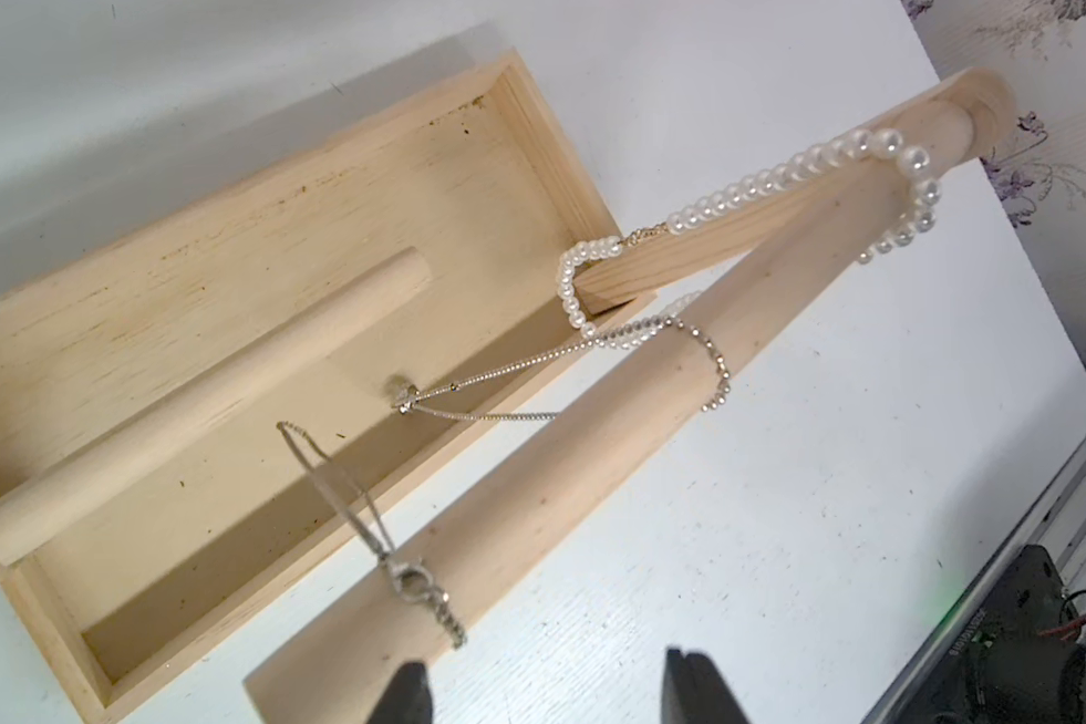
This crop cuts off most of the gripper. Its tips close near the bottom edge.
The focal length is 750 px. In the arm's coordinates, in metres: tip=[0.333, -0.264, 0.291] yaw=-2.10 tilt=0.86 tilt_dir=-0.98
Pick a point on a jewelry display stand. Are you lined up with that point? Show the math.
Jewelry display stand: pixel (198, 215)
Where the gripper would land if lowered straight down: (463, 644)
Gap right in the picture ≈ -0.052 m
Gap up in the picture ≈ 0.133 m
Picture right, in the arm's axes = (cos(yaw), sin(yaw)) = (cos(-2.10), sin(-2.10)) = (-0.505, -0.863)
Picture up, in the arm's axes = (-sin(yaw), cos(yaw)) = (0.863, -0.505)
Move = gap right × picture right + gap up × picture up = -0.052 × (-0.505, -0.863) + 0.133 × (0.863, -0.505) = (0.141, -0.022) m
New position = tip + move = (0.333, -0.264) + (0.141, -0.022) = (0.474, -0.286) m
Distance to move = √(0.141² + (-0.022)²) = 0.143 m
Lined up (within 0.02 m)? 0.143 ≥ 0.02, so no
